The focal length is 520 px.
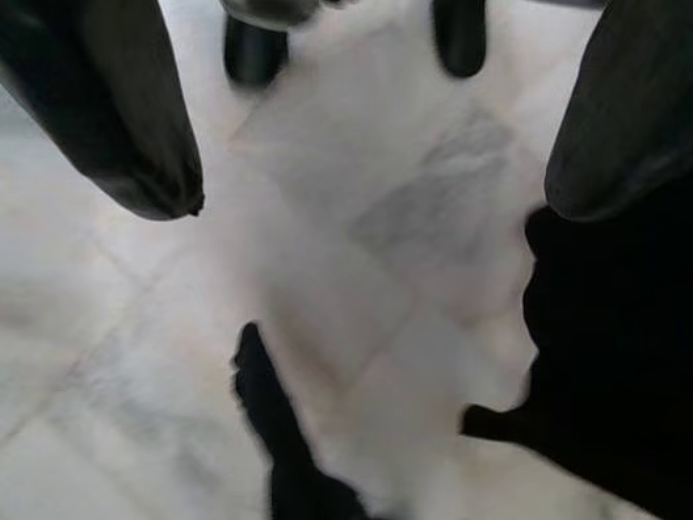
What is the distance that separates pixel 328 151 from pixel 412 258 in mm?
169

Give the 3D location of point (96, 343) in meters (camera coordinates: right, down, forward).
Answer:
(-0.283, 0.095, 0.597)

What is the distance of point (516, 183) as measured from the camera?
680 millimetres

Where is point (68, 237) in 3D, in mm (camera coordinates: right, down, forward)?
(-304, -25, 576)

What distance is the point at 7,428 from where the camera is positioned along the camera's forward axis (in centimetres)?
59.0

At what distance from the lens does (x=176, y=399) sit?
2.054 feet

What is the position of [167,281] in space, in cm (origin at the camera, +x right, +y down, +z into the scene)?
(-20.5, 2.5, 60.4)

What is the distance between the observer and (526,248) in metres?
0.696

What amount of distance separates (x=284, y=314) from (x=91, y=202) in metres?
0.249

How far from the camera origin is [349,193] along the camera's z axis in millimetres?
633

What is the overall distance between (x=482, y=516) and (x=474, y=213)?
1.527ft

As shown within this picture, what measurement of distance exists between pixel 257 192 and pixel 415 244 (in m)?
0.206

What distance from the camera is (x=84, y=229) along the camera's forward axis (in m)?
0.578

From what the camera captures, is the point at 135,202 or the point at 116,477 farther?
the point at 116,477

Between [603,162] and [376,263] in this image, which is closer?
[603,162]

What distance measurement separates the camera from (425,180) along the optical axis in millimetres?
651

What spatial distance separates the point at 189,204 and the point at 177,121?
15 millimetres

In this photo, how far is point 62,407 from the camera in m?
0.599

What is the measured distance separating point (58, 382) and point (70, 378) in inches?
0.51

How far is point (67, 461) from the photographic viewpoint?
60.9 cm

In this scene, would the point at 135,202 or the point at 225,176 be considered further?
the point at 225,176
